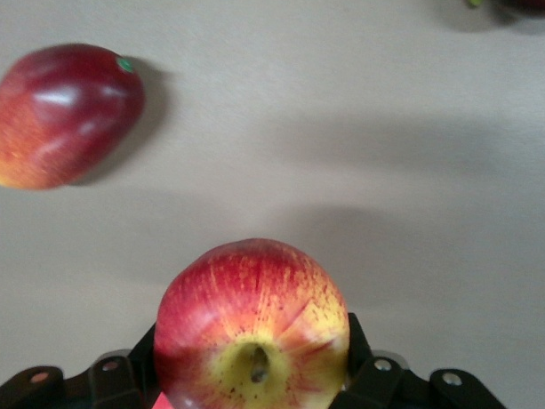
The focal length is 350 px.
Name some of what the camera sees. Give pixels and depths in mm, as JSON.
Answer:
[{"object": "apple", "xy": [252, 332], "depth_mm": 112}]

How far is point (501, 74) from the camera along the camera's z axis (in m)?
0.205

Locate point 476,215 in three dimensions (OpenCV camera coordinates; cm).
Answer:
(13.8, 0.7, 22.8)

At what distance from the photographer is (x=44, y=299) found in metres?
0.285

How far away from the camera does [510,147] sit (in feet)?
0.704

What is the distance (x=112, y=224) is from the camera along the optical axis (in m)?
0.260

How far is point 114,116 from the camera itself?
19.5cm

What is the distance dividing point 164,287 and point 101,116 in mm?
137

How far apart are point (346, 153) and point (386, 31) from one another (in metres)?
0.076

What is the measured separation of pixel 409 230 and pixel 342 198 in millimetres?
51

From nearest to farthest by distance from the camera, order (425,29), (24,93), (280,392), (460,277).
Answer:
1. (280,392)
2. (24,93)
3. (425,29)
4. (460,277)

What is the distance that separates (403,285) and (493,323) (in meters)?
0.073

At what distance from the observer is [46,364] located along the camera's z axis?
302 millimetres

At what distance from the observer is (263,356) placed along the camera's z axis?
0.120m

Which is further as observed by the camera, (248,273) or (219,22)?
(219,22)

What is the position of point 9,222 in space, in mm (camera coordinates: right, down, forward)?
(-205, 14, 270)

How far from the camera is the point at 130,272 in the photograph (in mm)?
269

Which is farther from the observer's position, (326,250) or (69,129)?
(326,250)
